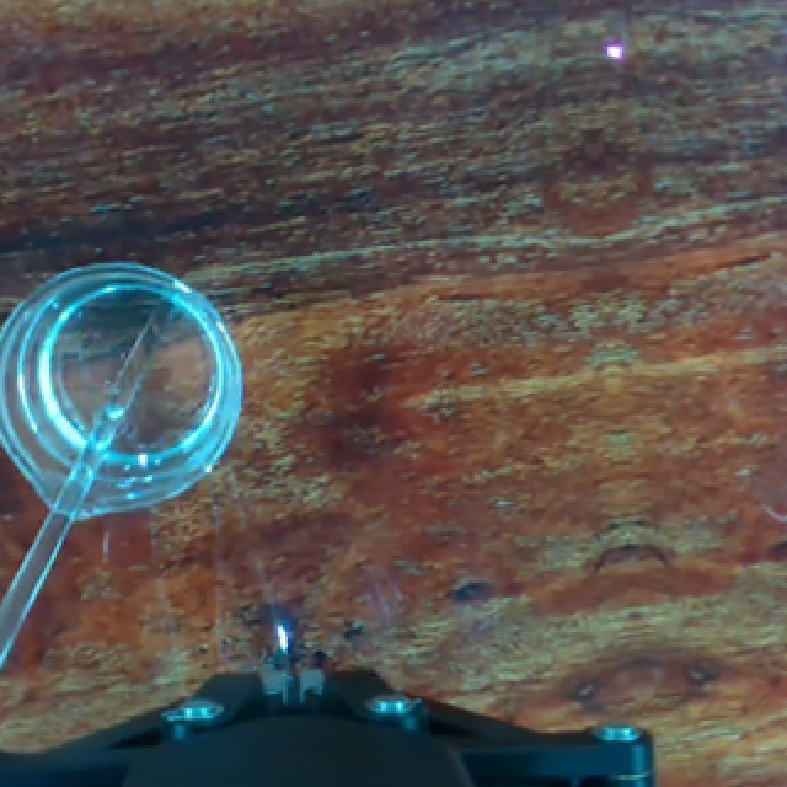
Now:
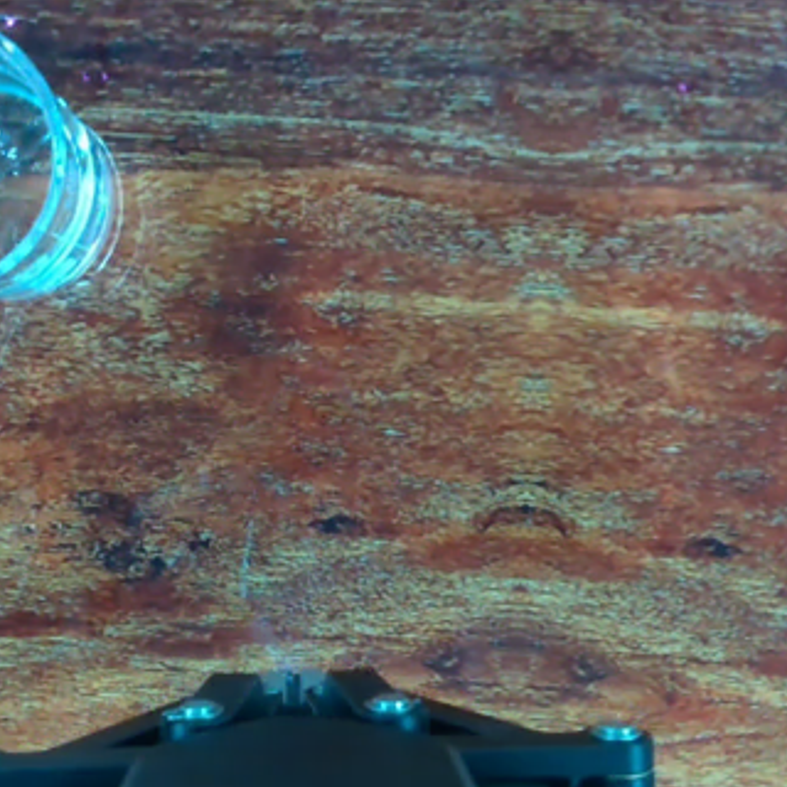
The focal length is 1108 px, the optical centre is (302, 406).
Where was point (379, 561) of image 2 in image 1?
[511, 616]
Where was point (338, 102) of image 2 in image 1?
[407, 227]
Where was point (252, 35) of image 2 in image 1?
[322, 183]
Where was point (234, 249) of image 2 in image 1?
[339, 372]
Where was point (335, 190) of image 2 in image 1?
[419, 304]
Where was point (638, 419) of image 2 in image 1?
[711, 451]
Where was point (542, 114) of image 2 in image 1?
[587, 205]
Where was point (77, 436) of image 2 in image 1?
[230, 560]
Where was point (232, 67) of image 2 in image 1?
[310, 214]
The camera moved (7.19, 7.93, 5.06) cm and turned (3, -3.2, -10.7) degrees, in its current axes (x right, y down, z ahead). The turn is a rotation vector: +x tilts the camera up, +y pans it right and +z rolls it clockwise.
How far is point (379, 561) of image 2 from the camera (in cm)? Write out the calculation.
Match in image 1: (511, 616)
Lens distortion: small
With the camera's turn undone = (511, 616) rotated by (-3, 3.2, 10.7) degrees = (529, 721)
Parallax in y = 721 − 561 = 160 px
Pixels from centre = 721 − 406 = 315 px
Depth = (focal length × move down − pixels from centre × move ahead) / parallax = (1108 × 7.93 − 315 × 5.06) / 160 = (8786.44 − 1593.9) / 160 = 7192.54 / 160 = 45.0 cm
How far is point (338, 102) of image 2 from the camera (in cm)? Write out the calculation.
Match in image 1: (407, 227)
Lens distortion: small
With the camera's turn undone = (407, 227) rotated by (-3, 3.2, 10.7) degrees = (495, 313)
Parallax in y = 313 − 102 = 211 px
Pixels from centre = 313 − 406 = -93 px
Depth = (focal length × move down − pixels from centre × move ahead) / parallax = (1108 × 7.93 − (-93) × 5.06) / 211 = (8786.44 − (-470.58)) / 211 = 9257.02 / 211 = 43.9 cm
